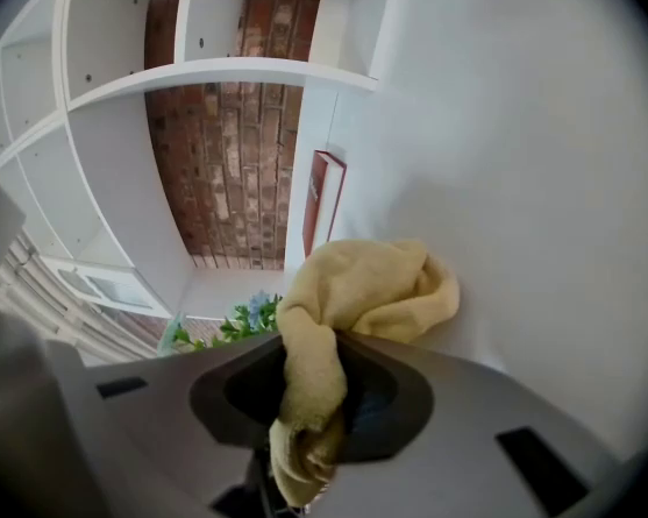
the depth at point (198, 278)? In m, please.
Answer: Approximately 0.668 m.
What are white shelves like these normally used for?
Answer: Storing or displaying things
Compare the depth of point (265, 110) and point (182, 264). Which is farther?
Answer: Point (182, 264) is more distant.
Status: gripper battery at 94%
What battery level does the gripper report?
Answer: 94%
For this image, determine the depth of the yellow cloth at (367, 289). In m, please.
Answer: Roughly 0.106 m from the viewpoint.
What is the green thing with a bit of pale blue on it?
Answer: It looks like a leafy plant with a pale blue flower.
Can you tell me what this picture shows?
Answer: A gripper holds a yellow cloth near a white surface, with white shelving, a red-covered book-like object, a leafy plant and a brick-patterned backing behind it.
